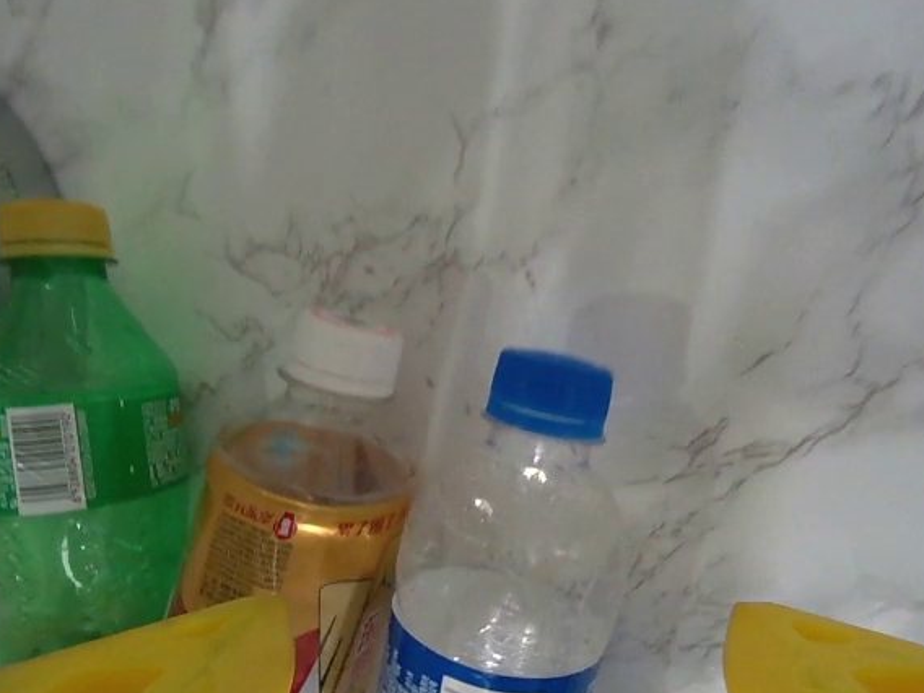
In the direction the gripper is pointing, how far off is the white label seen at x=41, y=433? Roughly is fine.
0.09 m.

In the direction the gripper is pointing, how far off is the bottle seen at x=511, y=560? Roughly is fine.
0.05 m.

State whether the white label seen at x=41, y=433 appears left or right of the gripper.
Left.

